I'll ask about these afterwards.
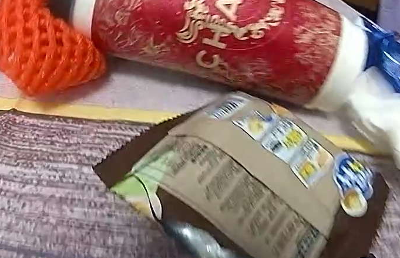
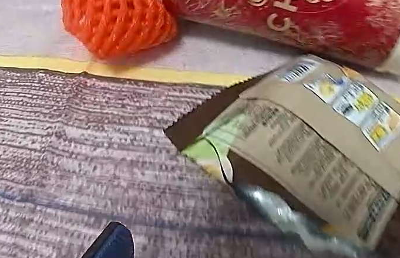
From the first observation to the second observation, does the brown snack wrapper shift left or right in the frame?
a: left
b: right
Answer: b: right
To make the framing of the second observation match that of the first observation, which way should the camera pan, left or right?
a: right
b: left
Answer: a: right
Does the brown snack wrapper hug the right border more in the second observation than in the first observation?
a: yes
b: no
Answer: a: yes
